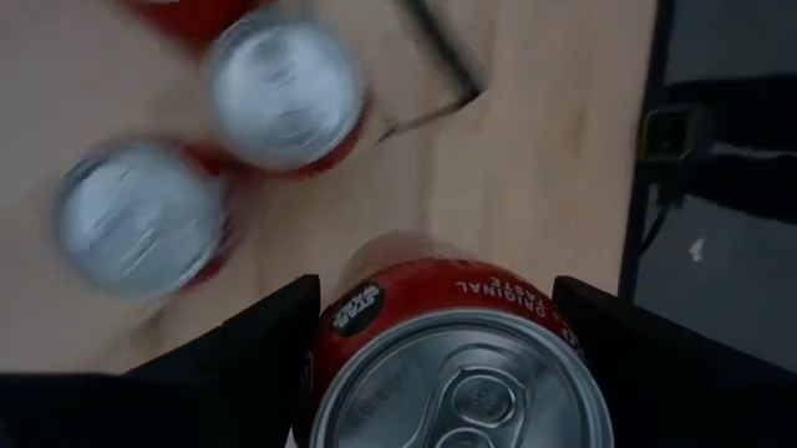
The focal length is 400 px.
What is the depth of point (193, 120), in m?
0.251
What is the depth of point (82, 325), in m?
0.256
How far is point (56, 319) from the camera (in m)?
0.252
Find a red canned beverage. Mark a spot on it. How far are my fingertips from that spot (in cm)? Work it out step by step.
Where the fingertips would meet: pixel (438, 298), depth ≈ 11.0 cm
Red canned beverage: pixel (455, 372), depth ≈ 7.2 cm
Ahead = object depth - fingertip depth = 7.2 - 11.0 = -3.8 cm
Right of the fingertips ≈ 0.0 cm
Down from the fingertips ≈ 0.7 cm
Total distance = √(ahead² + right² + down²) = √((-3.8)² + 0.0² + 0.7²) = 3.9 cm
